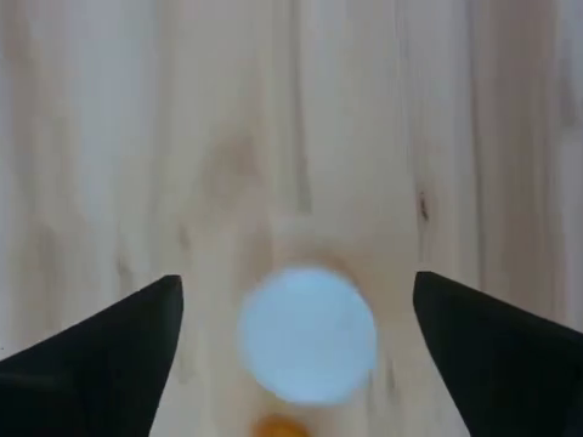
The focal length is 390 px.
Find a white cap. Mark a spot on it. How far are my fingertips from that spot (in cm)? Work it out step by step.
Where the fingertips would meet: at (296, 291), depth ≈ 11.0 cm
White cap: at (309, 334), depth ≈ 19.8 cm
Forward = object depth - fingertip depth = 19.8 - 11.0 = 8.8 cm
Right of the fingertips ≈ 1.5 cm
Down from the fingertips ≈ 3.7 cm
Distance = √(forward² + right² + down²) = √(8.8² + 1.5² + 3.7²) = 9.7 cm
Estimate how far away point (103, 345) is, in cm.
6.6
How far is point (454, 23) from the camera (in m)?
0.182
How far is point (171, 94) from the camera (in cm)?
21.1
